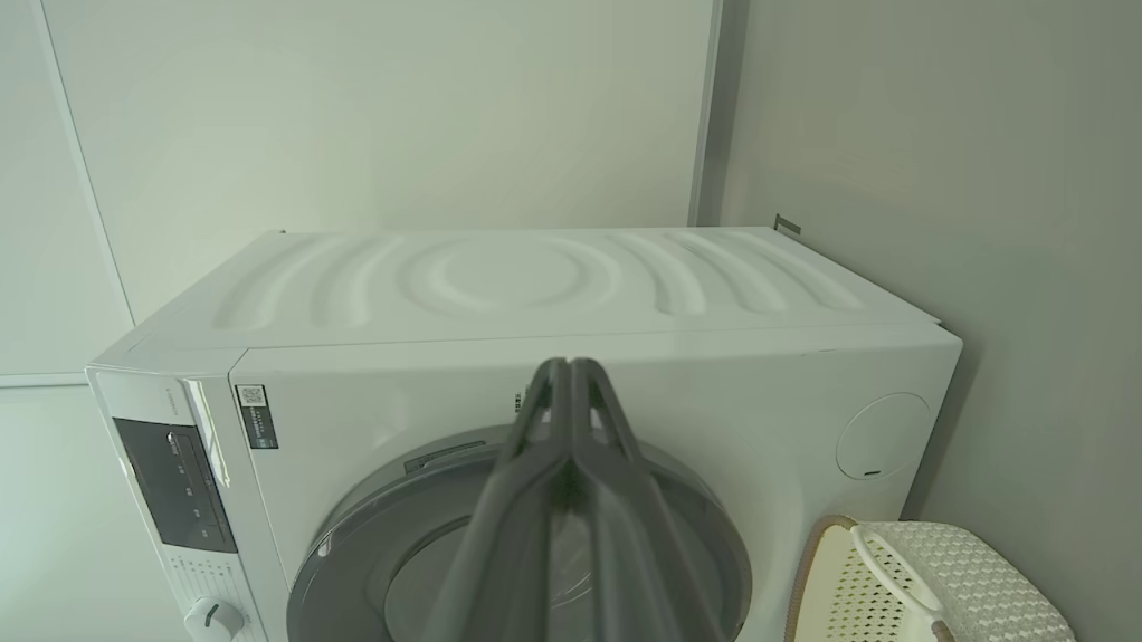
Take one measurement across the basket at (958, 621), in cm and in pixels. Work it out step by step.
True size ≈ 26.2 cm
Opposite edges: (787, 621), (1065, 621)
Size in pixels = 1065 - 787 = 278 px
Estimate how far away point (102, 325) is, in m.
1.042
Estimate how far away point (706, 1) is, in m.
0.953
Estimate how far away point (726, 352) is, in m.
0.504
